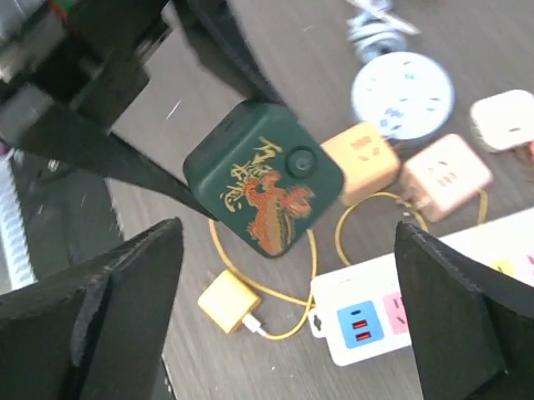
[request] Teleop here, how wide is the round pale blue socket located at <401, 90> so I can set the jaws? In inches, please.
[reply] 4.0 in
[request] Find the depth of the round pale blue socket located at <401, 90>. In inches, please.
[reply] 17.5 in
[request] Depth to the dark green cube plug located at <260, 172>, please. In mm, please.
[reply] 192 mm
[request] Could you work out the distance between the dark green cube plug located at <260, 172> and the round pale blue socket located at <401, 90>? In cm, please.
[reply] 29.6 cm
